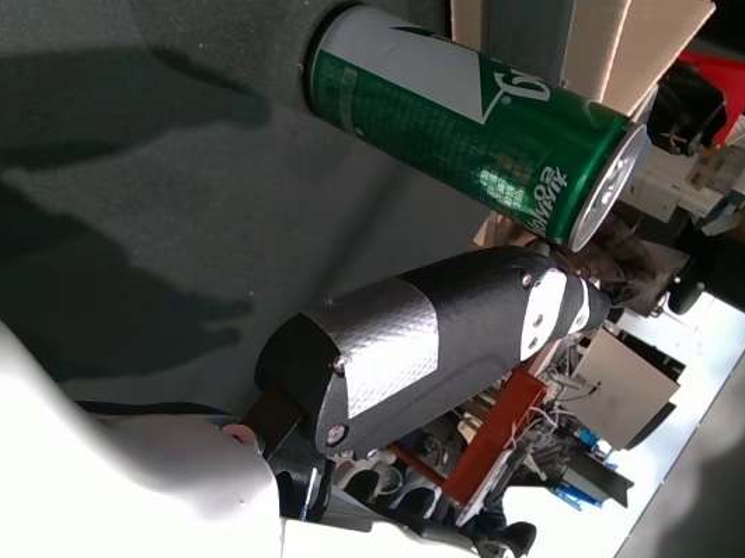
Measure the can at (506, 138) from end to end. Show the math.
True size ≈ 13.5 cm
Opposite edges: (312, 41), (618, 194)
Size in pixels = √((618 − 312)² + (194 − 41)²) = 342 px
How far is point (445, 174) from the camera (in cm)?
20.9
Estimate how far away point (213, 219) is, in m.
0.227
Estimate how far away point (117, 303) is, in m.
0.207
